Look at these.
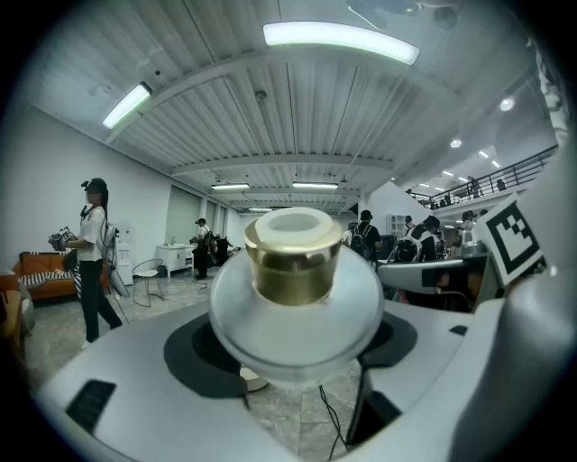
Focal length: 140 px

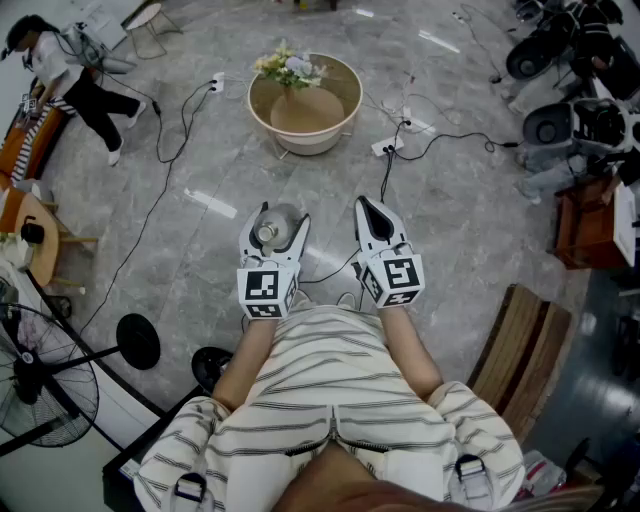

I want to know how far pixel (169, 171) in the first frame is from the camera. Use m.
2.67 m
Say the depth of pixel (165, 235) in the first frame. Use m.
2.96 m
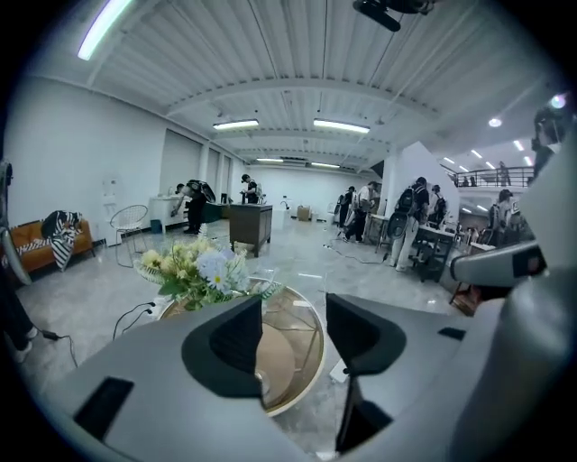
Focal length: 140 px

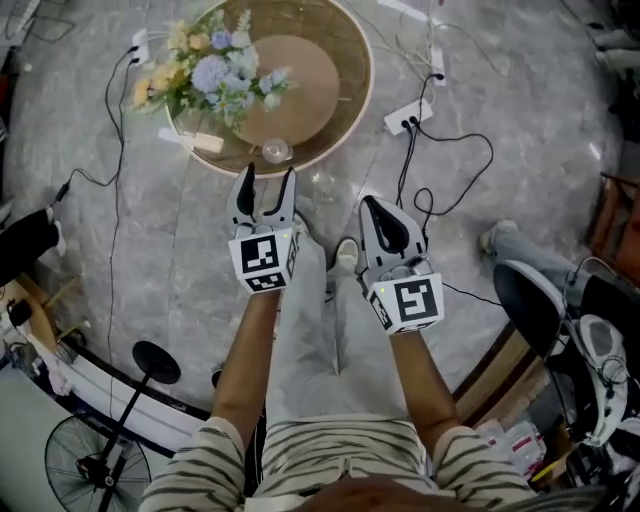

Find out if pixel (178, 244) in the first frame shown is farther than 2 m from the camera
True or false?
True
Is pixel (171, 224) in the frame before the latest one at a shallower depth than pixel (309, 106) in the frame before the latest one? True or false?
False
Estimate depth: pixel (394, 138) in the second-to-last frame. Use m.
2.61 m
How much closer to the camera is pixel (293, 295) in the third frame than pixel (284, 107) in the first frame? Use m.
0.85 m
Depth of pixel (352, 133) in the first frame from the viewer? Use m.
1.84 m
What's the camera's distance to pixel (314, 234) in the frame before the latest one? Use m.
3.75 m
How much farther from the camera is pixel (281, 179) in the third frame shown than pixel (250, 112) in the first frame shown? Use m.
3.54 m
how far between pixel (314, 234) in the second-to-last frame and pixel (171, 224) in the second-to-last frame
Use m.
3.62 m
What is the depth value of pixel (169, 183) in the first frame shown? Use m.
2.92 m
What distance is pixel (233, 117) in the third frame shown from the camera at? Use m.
2.62 m
